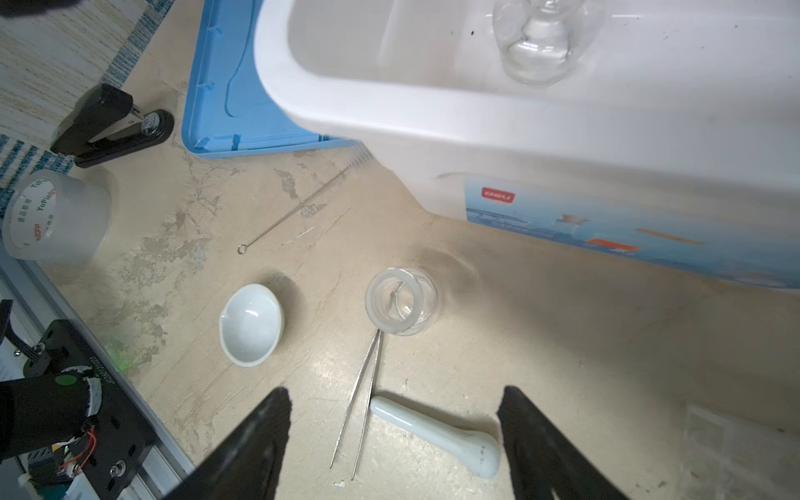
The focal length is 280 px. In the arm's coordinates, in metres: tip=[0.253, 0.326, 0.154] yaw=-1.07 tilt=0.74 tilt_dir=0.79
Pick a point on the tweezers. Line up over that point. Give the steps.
Tweezers: pixel (368, 403)
Going straight down, the gripper lands at: (436, 356)
Offset right in the image ≈ -0.055 m
Offset up in the image ≈ -0.034 m
Image right, in the arm's axes = (cos(yaw), sin(yaw)) = (cos(-1.07), sin(-1.07)) = (0.480, -0.877)
Image up, in the arm's axes = (-sin(yaw), cos(yaw)) = (0.877, 0.480)
Move = offset right × image right + offset up × image up = -0.055 × (0.480, -0.877) + (-0.034) × (0.877, 0.480) = (-0.056, 0.032) m
New position = tip + move = (0.253, 0.326) + (-0.056, 0.032) = (0.197, 0.358) m
Distance to move = √((-0.056)² + 0.032²) = 0.064 m
Lined up to begin with (within 0.02 m)? 0.064 ≥ 0.02, so no
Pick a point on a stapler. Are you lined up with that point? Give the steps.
Stapler: pixel (108, 125)
Going straight down, the gripper lands at: (436, 356)
Offset right in the image ≈ -0.363 m
Offset up in the image ≈ 0.233 m
Image right, in the arm's axes = (cos(yaw), sin(yaw)) = (cos(-1.07), sin(-1.07)) = (0.480, -0.877)
Image up, in the arm's axes = (-sin(yaw), cos(yaw)) = (0.877, 0.480)
Move = offset right × image right + offset up × image up = -0.363 × (0.480, -0.877) + 0.233 × (0.877, 0.480) = (0.030, 0.430) m
New position = tip + move = (0.253, 0.326) + (0.030, 0.430) = (0.283, 0.756) m
Distance to move = √(0.030² + 0.430²) = 0.431 m
Lined up (within 0.02 m)? 0.431 ≥ 0.02, so no
